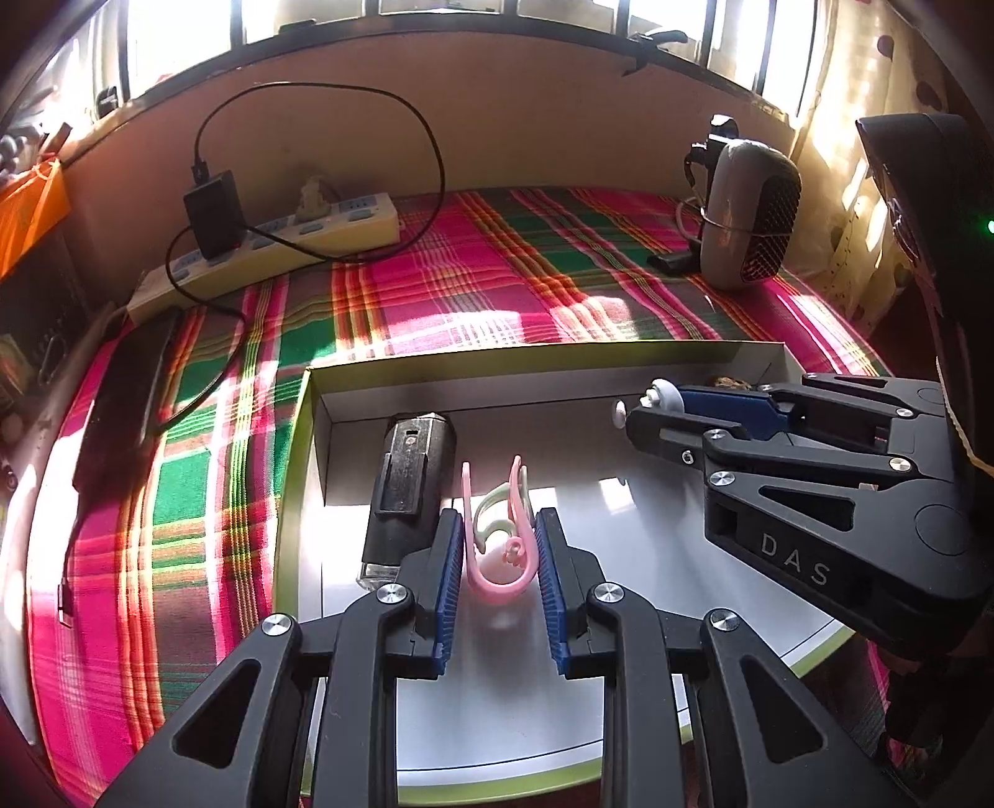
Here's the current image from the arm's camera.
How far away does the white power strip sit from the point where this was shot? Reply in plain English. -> About 25.8 centimeters from the camera.
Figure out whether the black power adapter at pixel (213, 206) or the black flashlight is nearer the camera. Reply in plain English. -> The black flashlight is closer.
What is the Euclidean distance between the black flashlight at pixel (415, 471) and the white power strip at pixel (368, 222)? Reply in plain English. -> Looks like 22.7 centimeters.
